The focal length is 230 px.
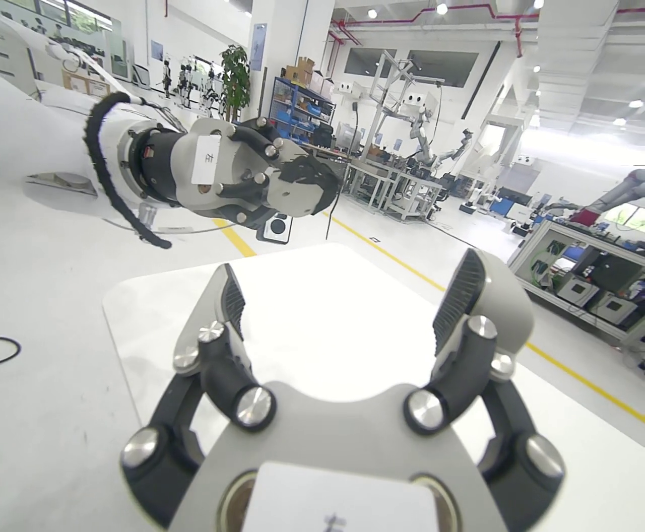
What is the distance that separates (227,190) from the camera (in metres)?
0.158

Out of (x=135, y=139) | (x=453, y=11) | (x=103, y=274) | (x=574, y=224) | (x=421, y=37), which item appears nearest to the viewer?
(x=135, y=139)

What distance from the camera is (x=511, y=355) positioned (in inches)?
2.81

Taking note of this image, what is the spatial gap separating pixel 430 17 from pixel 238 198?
24.356ft

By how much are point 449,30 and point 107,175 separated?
25.339ft

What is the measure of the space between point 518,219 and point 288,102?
5.928 metres

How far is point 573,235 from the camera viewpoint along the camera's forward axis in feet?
8.234

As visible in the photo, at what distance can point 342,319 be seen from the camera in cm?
46.4

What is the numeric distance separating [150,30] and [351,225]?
6.270 meters

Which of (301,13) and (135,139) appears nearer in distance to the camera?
(135,139)

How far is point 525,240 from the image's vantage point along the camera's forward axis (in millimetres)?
2872

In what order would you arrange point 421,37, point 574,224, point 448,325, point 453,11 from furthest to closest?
point 421,37
point 453,11
point 574,224
point 448,325

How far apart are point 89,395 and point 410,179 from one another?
4250mm

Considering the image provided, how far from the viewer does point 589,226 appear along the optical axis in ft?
8.597

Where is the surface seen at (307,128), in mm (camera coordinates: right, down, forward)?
(-723, -2548, 4715)

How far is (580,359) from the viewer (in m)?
1.909

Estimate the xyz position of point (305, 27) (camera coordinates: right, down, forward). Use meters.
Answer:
(-0.719, -4.387, 4.449)

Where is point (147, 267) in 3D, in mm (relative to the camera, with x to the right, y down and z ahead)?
(-1119, 108, 1291)

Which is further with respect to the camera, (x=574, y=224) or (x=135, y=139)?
(x=574, y=224)

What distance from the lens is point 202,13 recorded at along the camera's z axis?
5.054m

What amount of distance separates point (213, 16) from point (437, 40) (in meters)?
5.253

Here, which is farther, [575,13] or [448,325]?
[575,13]

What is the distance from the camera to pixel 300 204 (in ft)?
0.553
